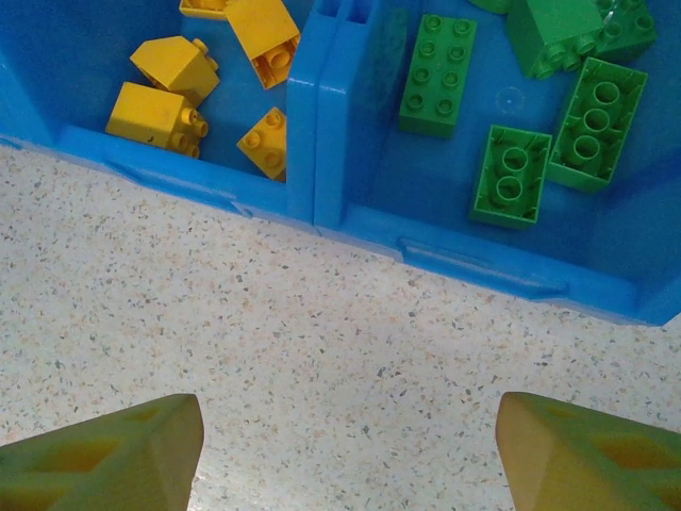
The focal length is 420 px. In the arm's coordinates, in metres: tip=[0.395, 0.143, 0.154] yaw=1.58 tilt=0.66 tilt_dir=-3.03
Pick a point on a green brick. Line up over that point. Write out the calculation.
Green brick: at (438, 69)
Spot straight below the gripper: (369, 370)
Error right in the picture ≈ 0.044 m
Error up in the picture ≈ 0.164 m
Picture right, in the arm's axes = (cos(yaw), sin(yaw)) = (cos(1.58), sin(1.58)) = (-0.009, 1.000)
Picture up, in the arm's axes = (-sin(yaw), cos(yaw)) = (-1.000, -0.009)
Move = error right × picture right + error up × picture up = 0.044 × (-0.009, 1.000) + 0.164 × (-1.000, -0.009) = (-0.164, 0.043) m
Goal = tip + move = (0.395, 0.143) + (-0.164, 0.043) = (0.231, 0.186) m
Length of the move = √((-0.164)² + 0.043²) = 0.170 m
Already lined up (within 0.02 m)? 0.170 ≥ 0.02, so no
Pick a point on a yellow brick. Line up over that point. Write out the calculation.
Yellow brick: at (263, 144)
Spot straight below the gripper: (369, 370)
Error right in the picture ≈ -0.056 m
Error up in the picture ≈ 0.127 m
Picture right, in the arm's axes = (cos(yaw), sin(yaw)) = (cos(1.58), sin(1.58)) = (-0.009, 1.000)
Picture up, in the arm's axes = (-sin(yaw), cos(yaw)) = (-1.000, -0.009)
Move = error right × picture right + error up × picture up = -0.056 × (-0.009, 1.000) + 0.127 × (-1.000, -0.009) = (-0.126, -0.057) m
Goal = tip + move = (0.395, 0.143) + (-0.126, -0.057) = (0.269, 0.086) m
Length of the move = √((-0.126)² + (-0.057)²) = 0.138 m
Already lined up (within 0.02 m)? 0.138 ≥ 0.02, so no
